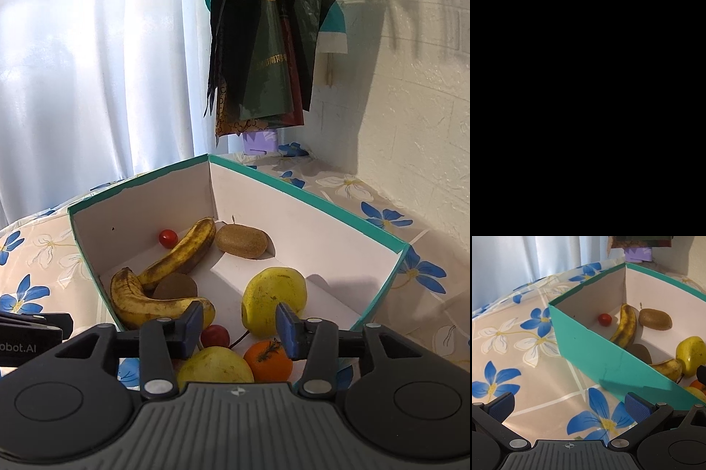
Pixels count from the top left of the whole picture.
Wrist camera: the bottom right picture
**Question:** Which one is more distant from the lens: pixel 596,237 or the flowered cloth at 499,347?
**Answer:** Pixel 596,237

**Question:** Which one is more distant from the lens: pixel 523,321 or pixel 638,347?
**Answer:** Pixel 523,321

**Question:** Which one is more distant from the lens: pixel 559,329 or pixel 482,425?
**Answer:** Pixel 559,329

